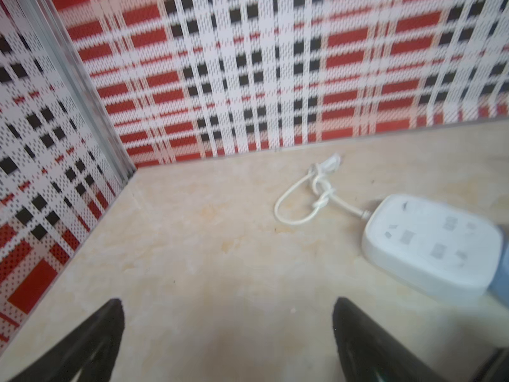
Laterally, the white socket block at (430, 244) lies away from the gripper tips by 19.9 cm to the right.
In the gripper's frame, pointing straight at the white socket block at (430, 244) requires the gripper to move down.
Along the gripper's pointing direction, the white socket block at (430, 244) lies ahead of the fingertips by 9.9 cm.
